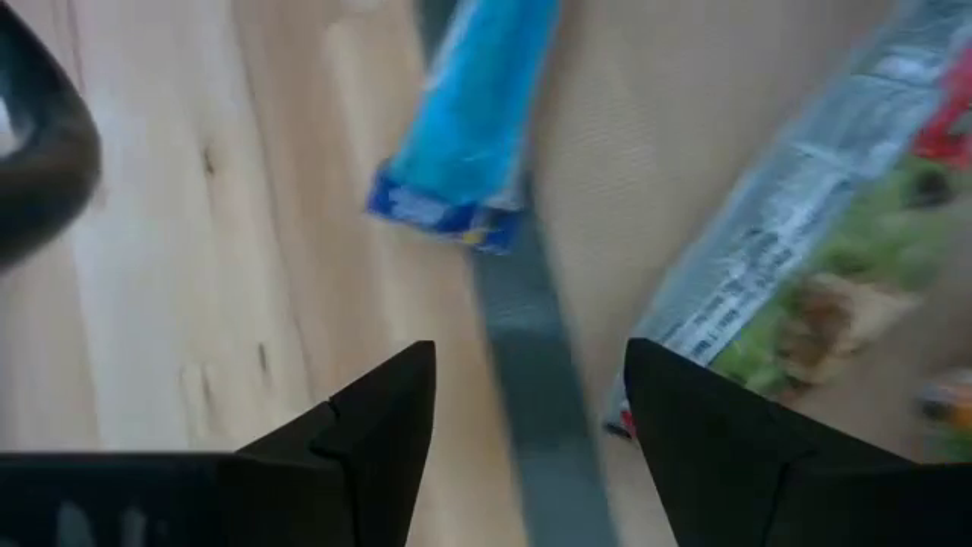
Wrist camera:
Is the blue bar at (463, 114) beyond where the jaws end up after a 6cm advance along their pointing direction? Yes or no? No
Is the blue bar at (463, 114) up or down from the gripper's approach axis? up
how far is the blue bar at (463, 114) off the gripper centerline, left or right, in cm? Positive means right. -1.7
